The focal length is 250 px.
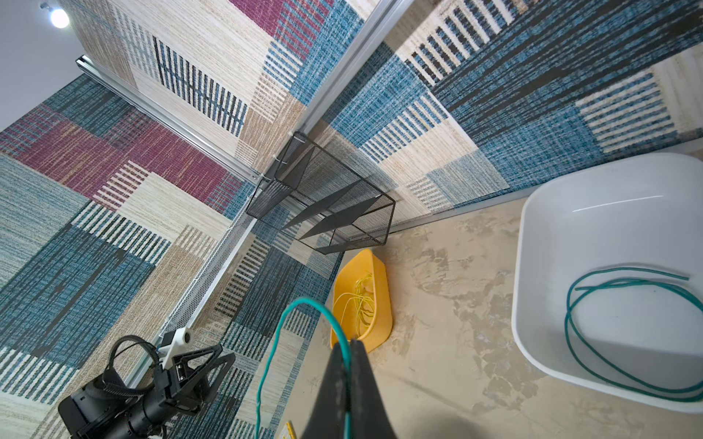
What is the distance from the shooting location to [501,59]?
344 mm

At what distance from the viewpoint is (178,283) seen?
0.721 m

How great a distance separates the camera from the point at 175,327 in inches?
25.92

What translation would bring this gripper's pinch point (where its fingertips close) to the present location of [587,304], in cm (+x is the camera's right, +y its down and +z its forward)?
(29.5, 5.1, 20.8)

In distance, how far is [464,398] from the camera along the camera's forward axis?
1.186 feet

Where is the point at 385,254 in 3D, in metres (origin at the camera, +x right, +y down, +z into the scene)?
(0.110, 0.104, 0.722)

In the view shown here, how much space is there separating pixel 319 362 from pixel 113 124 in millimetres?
873

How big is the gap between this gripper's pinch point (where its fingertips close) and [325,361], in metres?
0.677

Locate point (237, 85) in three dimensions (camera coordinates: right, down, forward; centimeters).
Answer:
(-24.7, -27.5, 55.5)

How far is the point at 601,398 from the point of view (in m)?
0.259

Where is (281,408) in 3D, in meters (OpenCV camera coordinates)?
(-0.214, 0.578, 0.793)

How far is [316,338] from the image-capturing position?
31.01 inches

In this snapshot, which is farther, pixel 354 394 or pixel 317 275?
pixel 317 275

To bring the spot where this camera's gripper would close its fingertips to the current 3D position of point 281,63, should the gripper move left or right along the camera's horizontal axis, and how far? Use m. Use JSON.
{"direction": "left", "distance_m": 0.126}

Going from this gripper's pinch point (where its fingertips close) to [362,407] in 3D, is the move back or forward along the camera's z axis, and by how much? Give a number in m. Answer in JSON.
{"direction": "back", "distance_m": 0.030}

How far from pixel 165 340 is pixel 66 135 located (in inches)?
23.60

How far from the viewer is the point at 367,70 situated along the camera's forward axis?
42.6 centimetres

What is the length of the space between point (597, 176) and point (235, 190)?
892mm

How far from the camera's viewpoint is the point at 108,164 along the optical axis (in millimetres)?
687

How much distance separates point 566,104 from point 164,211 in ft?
3.118

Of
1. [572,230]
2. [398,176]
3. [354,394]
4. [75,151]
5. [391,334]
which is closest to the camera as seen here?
[354,394]

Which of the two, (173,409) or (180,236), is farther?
(180,236)

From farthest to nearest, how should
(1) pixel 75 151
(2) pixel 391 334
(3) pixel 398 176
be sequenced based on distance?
(1) pixel 75 151 > (3) pixel 398 176 > (2) pixel 391 334

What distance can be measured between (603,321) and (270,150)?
746 mm

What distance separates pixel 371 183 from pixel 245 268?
496mm

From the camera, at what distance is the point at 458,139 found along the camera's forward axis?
46.9 cm
